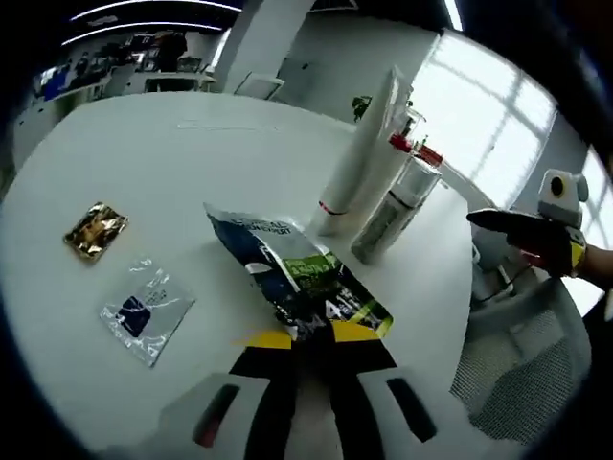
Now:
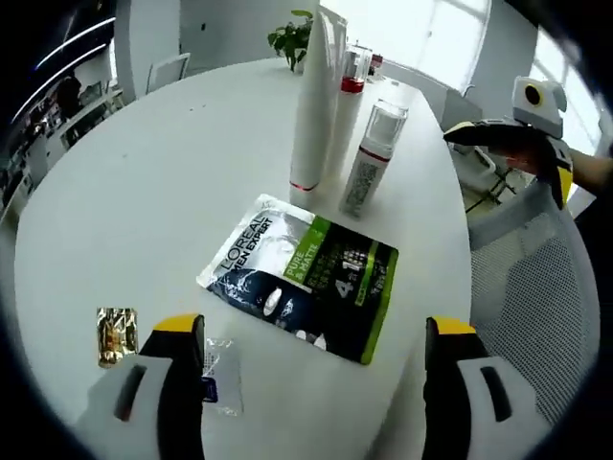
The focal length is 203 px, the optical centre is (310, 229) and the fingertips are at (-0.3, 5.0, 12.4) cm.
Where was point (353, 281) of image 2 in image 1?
[343, 312]
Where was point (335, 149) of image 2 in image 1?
[368, 192]
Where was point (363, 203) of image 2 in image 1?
[375, 248]
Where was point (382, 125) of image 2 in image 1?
[414, 176]
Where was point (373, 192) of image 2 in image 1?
[388, 241]
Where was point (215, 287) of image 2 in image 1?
[217, 224]
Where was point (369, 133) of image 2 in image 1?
[400, 181]
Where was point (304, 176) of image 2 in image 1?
[333, 199]
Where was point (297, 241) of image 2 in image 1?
[303, 255]
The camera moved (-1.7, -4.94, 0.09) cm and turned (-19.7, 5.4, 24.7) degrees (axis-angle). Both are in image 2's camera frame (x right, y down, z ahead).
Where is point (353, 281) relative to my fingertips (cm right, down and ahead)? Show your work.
Match in image 1: (343, 312)
Lens distortion: small
With the camera's turn undone = (343, 312) rotated by (19.7, -5.4, -24.7) degrees = (337, 224)
Disparity in y = 224 - 281 = -57 px
Pixels from centre = 224 - 229 = -5 px
Depth = (focal length · move down - pixels from centre · move ahead) / disparity = (203 · (-4.94) - (-5) · 0.09) / (-57) = (-1002.82 - (-0.45)) / (-57) = -1002.37 / (-57) = 17.6 cm
Right of the camera ≈ 3.9 cm
Down from the camera ≈ 4.7 cm
Offset = (right, down, depth) - fingertips = (3.9, 4.7, 17.6) - (-0.3, 5.0, 12.4) = (4.2, -0.3, 5.2) cm
Would the fingertips close on that exact spot? no
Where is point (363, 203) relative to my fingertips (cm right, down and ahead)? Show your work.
Match in image 1: (375, 248)
Lens distortion: small
With the camera's turn undone = (375, 248) rotated by (19.7, -5.4, -24.7) degrees = (344, 154)
Disparity in y = 154 - 203 = -49 px
Pixels from centre = 154 - 229 = -75 px
Depth = (focal length · move down - pixels from centre · move ahead) / disparity = (203 · (-4.94) - (-75) · 0.09) / (-49) = (-1002.82 - (-6.75)) / (-49) = -996.07 / (-49) = 20.3 cm
Right of the camera = (x - centre x) · depth / focal length = (363 - 310) · 20.3 / 203 = 5.3 cm
Down from the camera = (y - centre y) · depth / focal length = (203 - 229) · 20.3 / 203 = -2.6 cm
Offset = (right, down, depth) - fingertips = (5.3, -2.6, 20.3) - (-0.3, 5.0, 12.4) = (5.6, -7.6, 7.9) cm
Would the fingertips close on that exact spot? no
